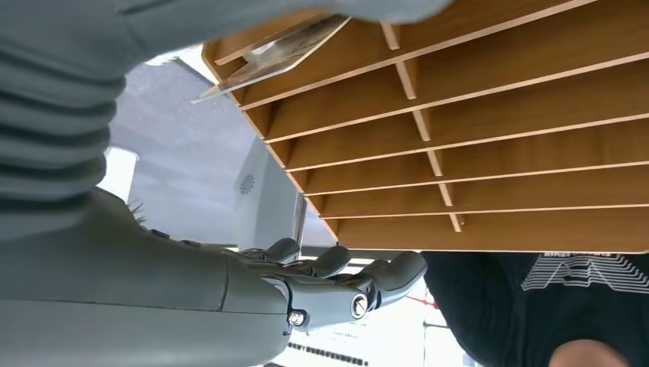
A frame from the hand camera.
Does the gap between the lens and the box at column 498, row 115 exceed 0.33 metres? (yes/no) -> no
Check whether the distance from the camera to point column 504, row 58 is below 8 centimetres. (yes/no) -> no
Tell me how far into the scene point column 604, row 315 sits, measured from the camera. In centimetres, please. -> 56.8 centimetres
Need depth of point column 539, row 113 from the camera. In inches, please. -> 5.6 inches
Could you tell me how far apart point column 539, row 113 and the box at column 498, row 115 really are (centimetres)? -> 1.6 centimetres
